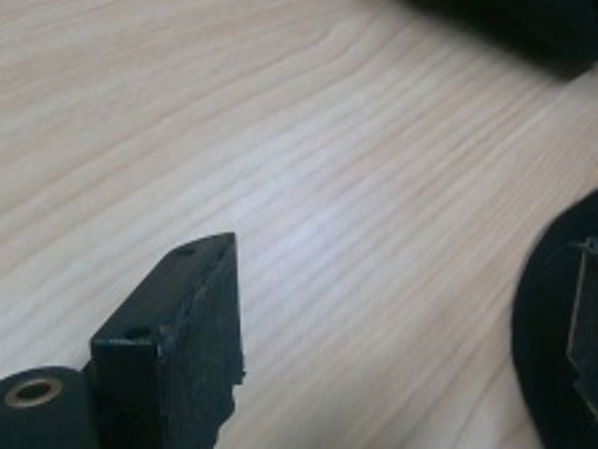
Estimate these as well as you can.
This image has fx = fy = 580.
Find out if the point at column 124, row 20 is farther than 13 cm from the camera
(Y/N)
Y
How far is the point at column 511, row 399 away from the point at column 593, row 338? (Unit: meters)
0.058
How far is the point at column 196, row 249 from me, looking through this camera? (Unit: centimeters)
9.4
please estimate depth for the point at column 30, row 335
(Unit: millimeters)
134
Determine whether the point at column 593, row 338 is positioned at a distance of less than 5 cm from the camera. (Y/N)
N
